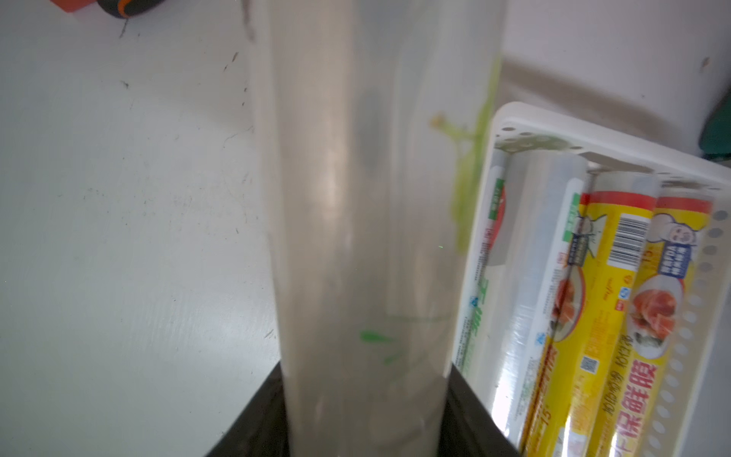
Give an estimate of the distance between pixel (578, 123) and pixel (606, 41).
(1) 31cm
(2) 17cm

2

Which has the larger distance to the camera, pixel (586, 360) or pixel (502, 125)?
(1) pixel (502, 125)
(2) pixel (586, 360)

2

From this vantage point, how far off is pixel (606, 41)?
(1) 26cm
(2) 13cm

1

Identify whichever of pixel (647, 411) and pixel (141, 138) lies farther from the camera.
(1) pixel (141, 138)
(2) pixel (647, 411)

2

